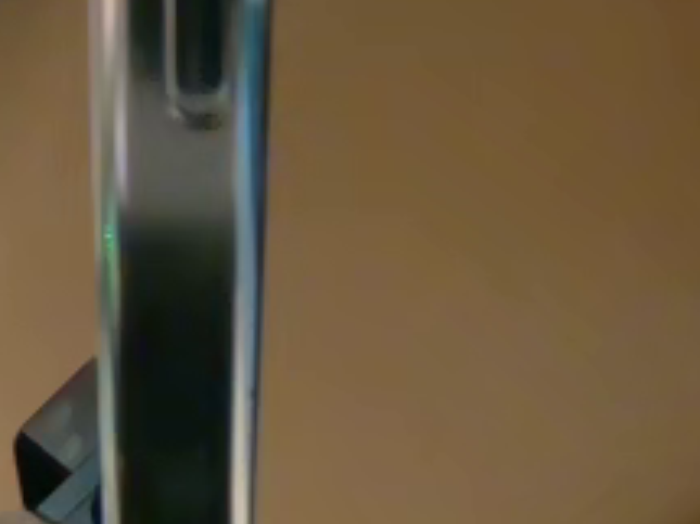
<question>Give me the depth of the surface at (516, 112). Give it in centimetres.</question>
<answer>Approximately 90.7 centimetres</answer>
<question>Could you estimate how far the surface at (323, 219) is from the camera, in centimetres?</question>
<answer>Approximately 89.7 centimetres</answer>
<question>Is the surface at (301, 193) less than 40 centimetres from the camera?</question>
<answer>No</answer>
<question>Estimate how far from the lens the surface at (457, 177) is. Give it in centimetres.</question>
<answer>Approximately 91.0 centimetres</answer>
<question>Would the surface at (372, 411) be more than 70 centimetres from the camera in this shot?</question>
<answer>Yes</answer>
